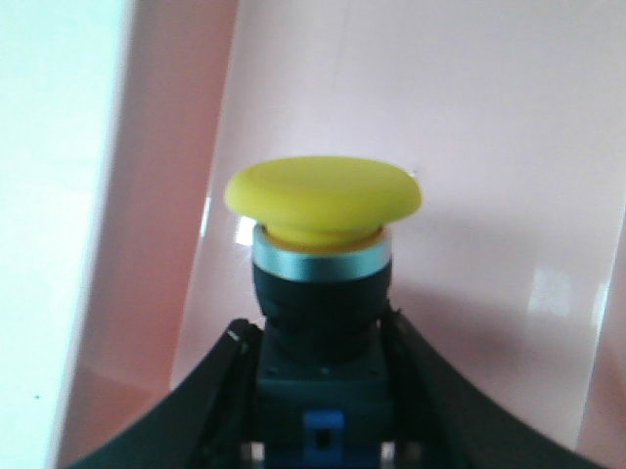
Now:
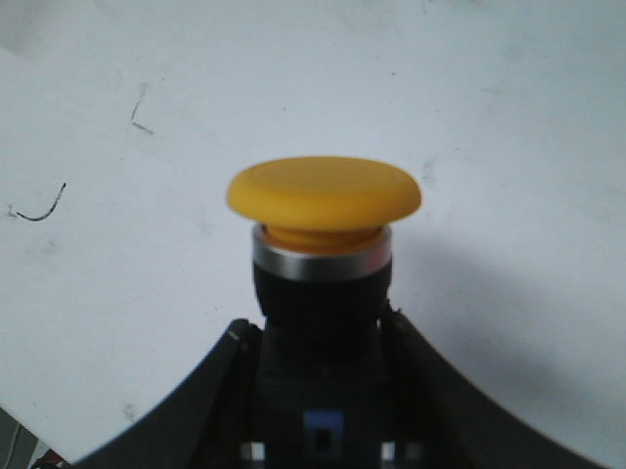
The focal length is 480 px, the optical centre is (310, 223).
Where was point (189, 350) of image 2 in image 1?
out of view
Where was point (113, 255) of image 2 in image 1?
out of view
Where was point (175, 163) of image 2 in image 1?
out of view
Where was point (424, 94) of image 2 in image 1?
out of view
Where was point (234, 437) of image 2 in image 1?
on the gripper
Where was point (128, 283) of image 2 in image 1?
out of view
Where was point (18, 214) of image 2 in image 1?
out of view
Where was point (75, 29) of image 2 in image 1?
out of view
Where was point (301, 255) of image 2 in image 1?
moved
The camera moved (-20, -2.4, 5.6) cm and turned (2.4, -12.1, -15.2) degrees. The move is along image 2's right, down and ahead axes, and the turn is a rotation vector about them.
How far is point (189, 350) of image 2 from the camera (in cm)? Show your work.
Match in image 1: out of view, so can't triangulate
Depth by eye ≈ 28.2 cm
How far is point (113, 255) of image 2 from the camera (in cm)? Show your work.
Match in image 1: out of view, so can't triangulate
Depth by eye ≈ 30.2 cm
